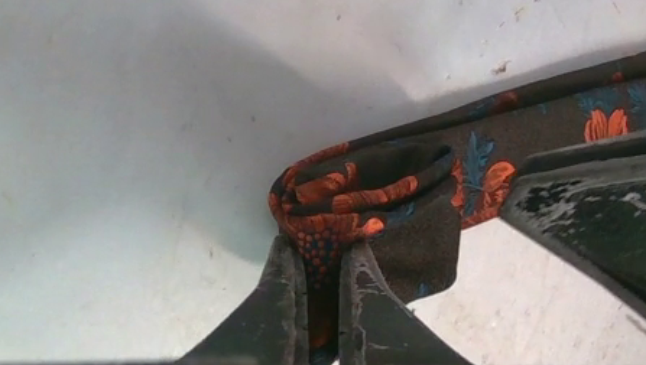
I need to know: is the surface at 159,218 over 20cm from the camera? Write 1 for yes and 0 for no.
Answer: 0
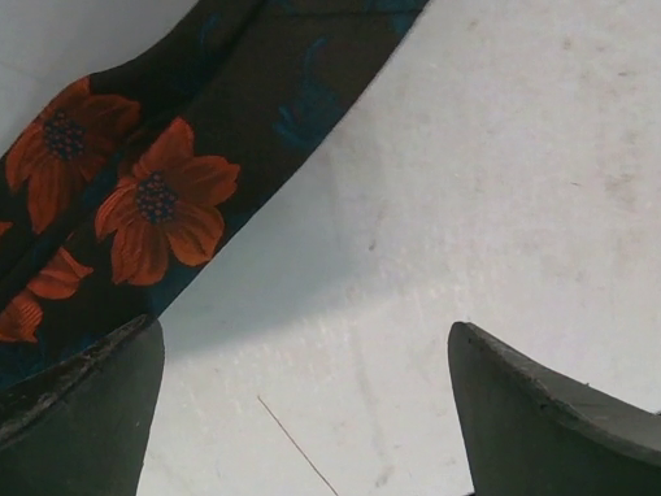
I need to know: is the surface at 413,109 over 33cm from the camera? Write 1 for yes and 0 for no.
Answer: 0
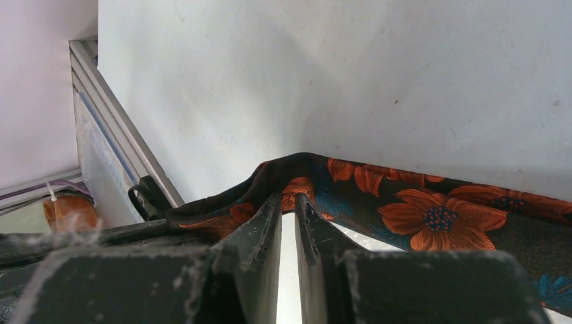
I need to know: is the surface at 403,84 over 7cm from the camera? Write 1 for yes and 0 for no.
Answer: 1
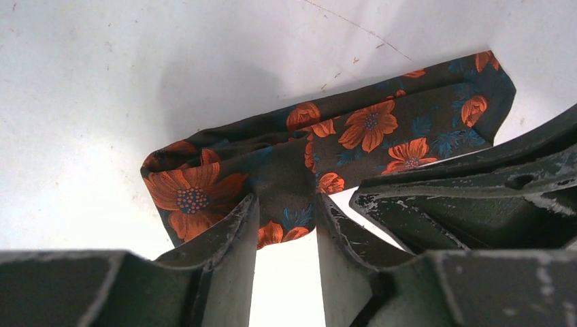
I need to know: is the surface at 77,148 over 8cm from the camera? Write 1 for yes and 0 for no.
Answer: 1
